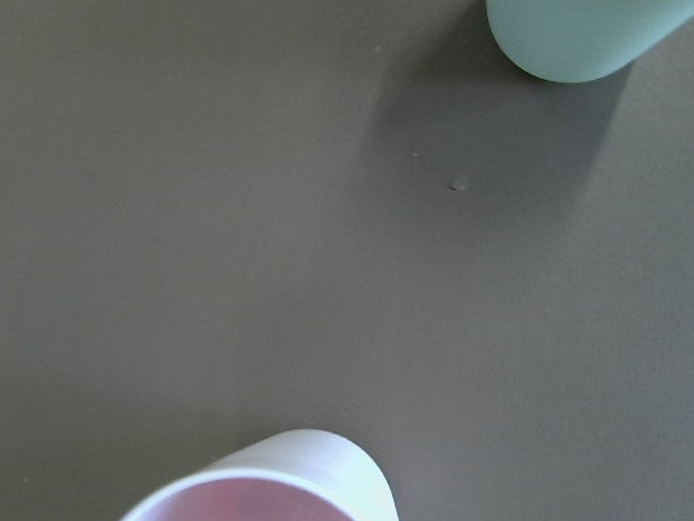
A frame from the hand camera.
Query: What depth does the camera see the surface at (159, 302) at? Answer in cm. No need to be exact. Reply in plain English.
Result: From the look of it, the surface at (159, 302) is 22cm from the camera.
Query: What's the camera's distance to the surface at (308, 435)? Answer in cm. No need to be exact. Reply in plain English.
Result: The distance from the camera to the surface at (308, 435) comes out to 21cm.
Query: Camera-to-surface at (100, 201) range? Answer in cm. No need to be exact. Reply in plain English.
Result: The depth of the surface at (100, 201) is 23cm.
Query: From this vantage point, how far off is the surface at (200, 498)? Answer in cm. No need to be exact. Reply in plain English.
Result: The surface at (200, 498) lies at roughly 20cm from the camera.
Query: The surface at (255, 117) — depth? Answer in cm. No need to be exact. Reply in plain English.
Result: From where the picture was taken, the surface at (255, 117) is about 23cm away.
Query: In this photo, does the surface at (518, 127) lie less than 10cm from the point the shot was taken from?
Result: no
